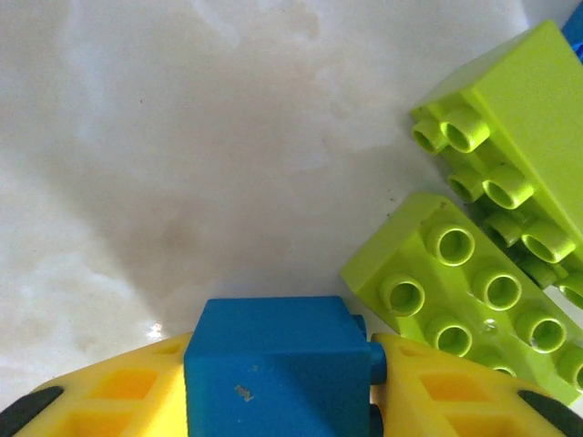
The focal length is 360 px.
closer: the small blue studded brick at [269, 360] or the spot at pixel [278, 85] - the small blue studded brick at [269, 360]
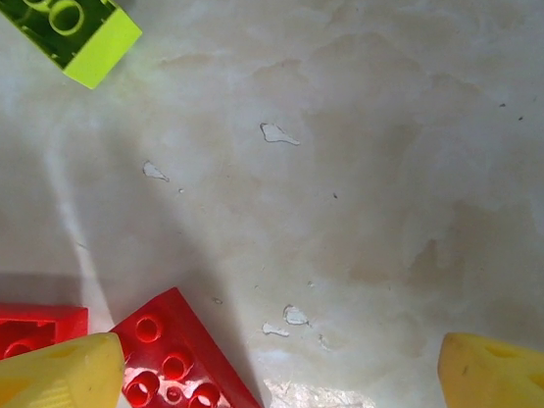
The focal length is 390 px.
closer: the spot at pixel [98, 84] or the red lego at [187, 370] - the red lego at [187, 370]
